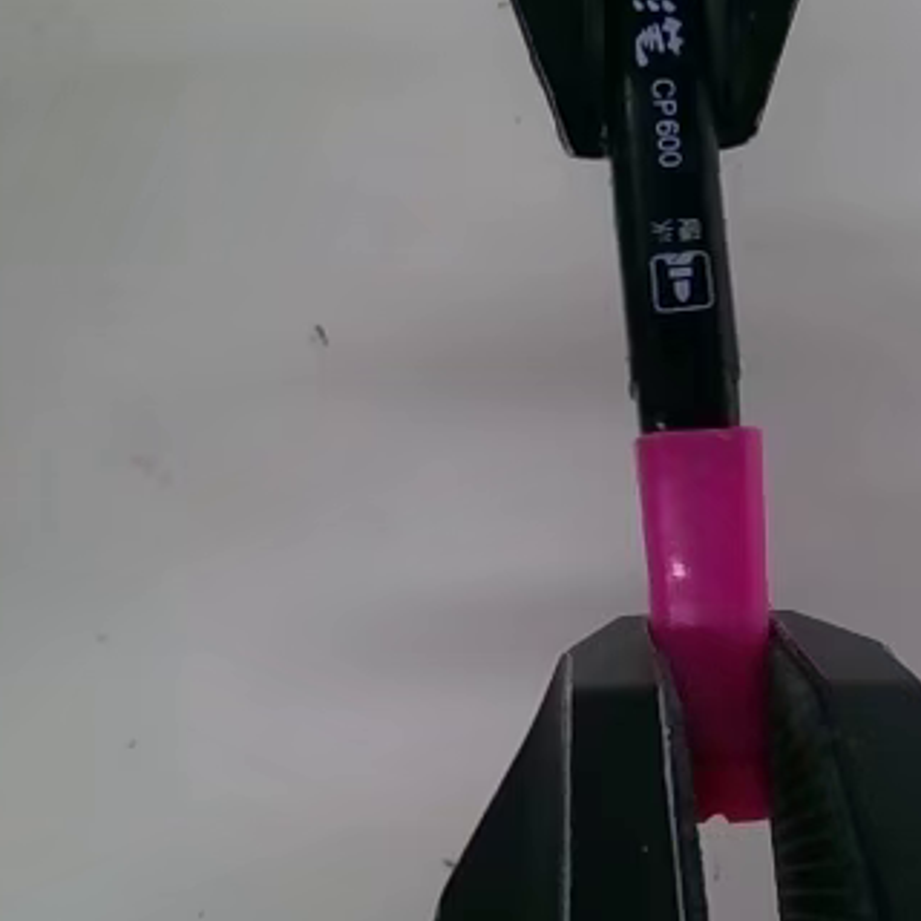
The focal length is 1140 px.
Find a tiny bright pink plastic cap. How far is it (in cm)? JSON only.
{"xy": [697, 591], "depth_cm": 9.4}
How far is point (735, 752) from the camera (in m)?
0.093
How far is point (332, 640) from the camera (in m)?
0.203
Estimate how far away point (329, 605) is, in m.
0.204
